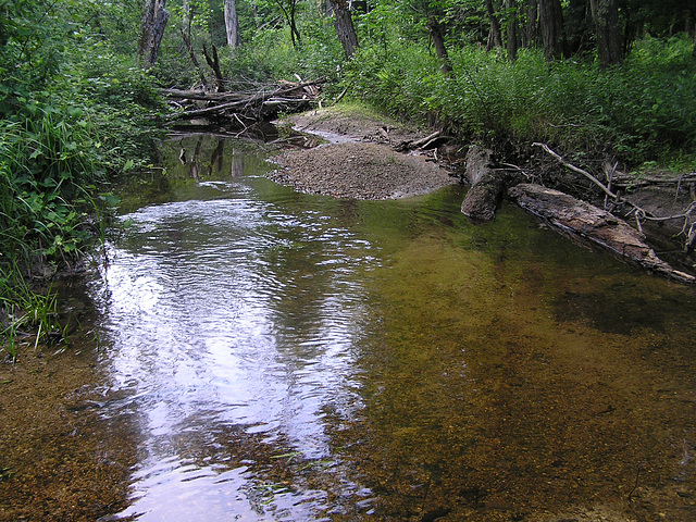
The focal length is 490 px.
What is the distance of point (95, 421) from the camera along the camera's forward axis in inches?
116

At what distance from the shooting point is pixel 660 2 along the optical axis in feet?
30.7

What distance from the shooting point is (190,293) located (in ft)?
15.6

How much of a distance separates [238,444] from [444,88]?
8.71 metres

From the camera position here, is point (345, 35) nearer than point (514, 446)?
No

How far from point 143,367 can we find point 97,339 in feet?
2.04

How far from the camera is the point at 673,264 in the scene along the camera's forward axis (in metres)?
5.29

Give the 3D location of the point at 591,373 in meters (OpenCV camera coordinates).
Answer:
(1.68, 0.78, 3.38)

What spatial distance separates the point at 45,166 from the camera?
15.4 feet

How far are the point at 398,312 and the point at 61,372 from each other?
2.64m

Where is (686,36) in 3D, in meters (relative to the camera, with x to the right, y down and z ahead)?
(9.67, -6.41, 13.98)

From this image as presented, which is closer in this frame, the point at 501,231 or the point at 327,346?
the point at 327,346

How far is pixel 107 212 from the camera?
5.99 metres

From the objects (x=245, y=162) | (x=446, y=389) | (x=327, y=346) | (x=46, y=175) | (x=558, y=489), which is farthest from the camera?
(x=245, y=162)

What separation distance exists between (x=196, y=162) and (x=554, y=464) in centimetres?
1059

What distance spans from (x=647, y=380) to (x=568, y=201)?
3.86m

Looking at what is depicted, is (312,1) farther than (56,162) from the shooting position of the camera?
Yes

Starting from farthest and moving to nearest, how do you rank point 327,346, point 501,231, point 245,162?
point 245,162
point 501,231
point 327,346

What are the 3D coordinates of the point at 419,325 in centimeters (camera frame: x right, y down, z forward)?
(60, 54, 411)

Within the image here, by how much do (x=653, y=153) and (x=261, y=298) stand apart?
6.11m

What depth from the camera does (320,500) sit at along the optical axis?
236 centimetres

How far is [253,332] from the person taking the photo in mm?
4062

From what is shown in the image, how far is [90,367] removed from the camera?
351 cm
